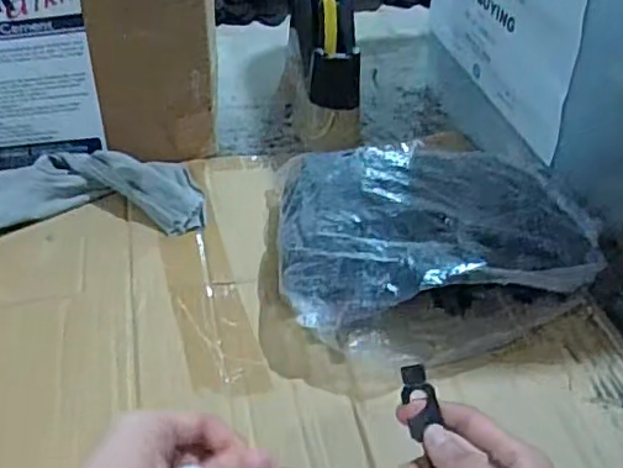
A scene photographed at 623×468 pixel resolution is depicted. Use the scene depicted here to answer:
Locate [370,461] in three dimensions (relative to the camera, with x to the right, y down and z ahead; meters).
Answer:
(0.038, 0.146, 0.445)

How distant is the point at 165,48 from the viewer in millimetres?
636

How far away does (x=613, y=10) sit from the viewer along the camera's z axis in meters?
0.52

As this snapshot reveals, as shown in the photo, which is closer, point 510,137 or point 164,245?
point 164,245

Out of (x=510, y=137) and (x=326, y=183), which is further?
(x=510, y=137)

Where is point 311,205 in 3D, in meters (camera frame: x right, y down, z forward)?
(0.000, -0.022, 0.550)

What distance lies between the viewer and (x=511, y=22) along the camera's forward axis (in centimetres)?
63.6

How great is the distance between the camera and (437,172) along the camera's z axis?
0.56 meters

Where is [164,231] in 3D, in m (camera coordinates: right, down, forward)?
(-0.129, -0.002, 0.599)

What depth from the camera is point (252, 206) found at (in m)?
0.65

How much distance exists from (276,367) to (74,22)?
13.46 inches

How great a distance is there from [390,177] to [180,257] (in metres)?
0.18

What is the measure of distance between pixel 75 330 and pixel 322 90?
1.185ft

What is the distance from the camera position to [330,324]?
0.47 m

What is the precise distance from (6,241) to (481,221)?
38.9 cm

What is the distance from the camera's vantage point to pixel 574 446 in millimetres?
471

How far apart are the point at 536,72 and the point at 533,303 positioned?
0.669 feet

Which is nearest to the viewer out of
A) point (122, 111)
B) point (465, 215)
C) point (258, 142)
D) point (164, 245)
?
point (465, 215)

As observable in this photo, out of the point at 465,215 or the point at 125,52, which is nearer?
the point at 465,215

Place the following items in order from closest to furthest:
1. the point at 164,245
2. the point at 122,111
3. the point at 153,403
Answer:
the point at 153,403 → the point at 164,245 → the point at 122,111

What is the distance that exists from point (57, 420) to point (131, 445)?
0.569ft

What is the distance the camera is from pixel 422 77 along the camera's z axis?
2.836 feet

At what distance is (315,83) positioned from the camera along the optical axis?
71.9cm
